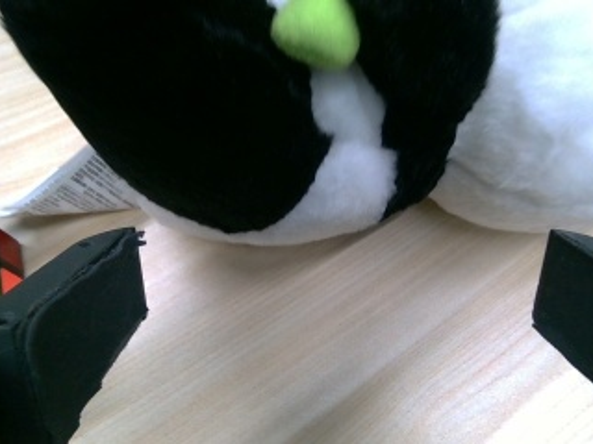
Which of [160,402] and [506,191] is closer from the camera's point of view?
[506,191]

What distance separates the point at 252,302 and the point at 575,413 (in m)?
0.127

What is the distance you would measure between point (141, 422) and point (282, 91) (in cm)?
12.7

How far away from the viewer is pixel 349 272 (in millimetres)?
170

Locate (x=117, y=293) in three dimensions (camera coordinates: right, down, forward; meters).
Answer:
(-0.034, 0.014, 0.076)

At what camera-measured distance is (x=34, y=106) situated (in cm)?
21.2

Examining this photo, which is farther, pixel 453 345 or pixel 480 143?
pixel 453 345

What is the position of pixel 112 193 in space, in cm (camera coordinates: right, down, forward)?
(-7.7, -1.2, 16.8)

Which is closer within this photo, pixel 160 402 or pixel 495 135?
pixel 495 135

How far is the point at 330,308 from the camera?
0.163 m

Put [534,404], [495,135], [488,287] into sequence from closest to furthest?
[495,135] < [534,404] < [488,287]

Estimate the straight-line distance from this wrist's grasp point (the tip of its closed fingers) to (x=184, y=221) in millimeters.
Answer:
47

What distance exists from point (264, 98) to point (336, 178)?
30mm

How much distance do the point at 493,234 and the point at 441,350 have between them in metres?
0.060

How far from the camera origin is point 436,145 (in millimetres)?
110

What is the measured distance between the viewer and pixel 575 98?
0.100 m

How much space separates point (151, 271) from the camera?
16.9 centimetres

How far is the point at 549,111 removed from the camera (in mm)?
102

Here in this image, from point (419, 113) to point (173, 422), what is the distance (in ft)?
0.432

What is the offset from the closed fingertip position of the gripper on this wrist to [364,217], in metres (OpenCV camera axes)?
(0.009, -0.009, 0.007)

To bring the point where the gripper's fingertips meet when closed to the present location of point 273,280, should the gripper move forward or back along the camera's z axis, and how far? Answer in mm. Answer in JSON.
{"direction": "forward", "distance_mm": 55}

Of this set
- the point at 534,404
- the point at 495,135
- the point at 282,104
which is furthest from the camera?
the point at 534,404

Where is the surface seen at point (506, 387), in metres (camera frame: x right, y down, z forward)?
(0.079, 0.062, 0.149)

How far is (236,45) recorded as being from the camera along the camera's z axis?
7.8 cm

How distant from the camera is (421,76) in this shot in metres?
0.088

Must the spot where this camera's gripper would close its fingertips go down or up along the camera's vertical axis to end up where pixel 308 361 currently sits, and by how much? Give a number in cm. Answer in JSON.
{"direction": "down", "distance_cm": 4.6}

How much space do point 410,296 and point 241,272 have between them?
7.1cm
